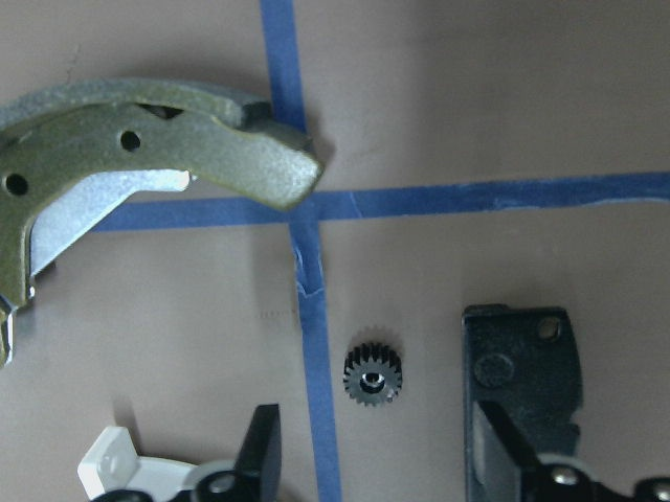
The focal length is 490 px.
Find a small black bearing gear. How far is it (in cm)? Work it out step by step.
Pixel: (373, 373)
Endpoints: (372, 343), (372, 405)
Size in pixels = 405 − 343 = 62 px
Actual size ≈ 2.3 cm
Depth = focal length × actual size ÷ size in pixels = 490 × 2.3 ÷ 62 = 18.2 cm
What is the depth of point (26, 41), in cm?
15.4
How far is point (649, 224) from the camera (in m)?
0.159
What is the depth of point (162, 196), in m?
0.168
